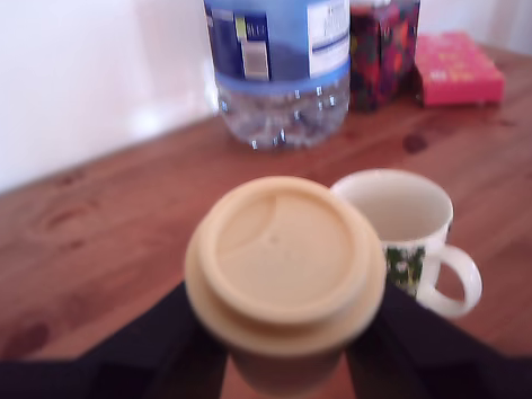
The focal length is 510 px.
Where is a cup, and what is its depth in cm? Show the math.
Location: (407, 206)
Opposite edges: (375, 169), (465, 312)
Apparent size = √((465 − 375)² + (312 − 169)²) = 169 px
Actual size ≈ 11.2 cm
Distance = focal length × actual size / apparent size = 510 × 11.2 / 169 = 33.8 cm
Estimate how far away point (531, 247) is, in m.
0.402
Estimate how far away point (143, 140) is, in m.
0.610
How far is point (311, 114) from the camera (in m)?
0.538
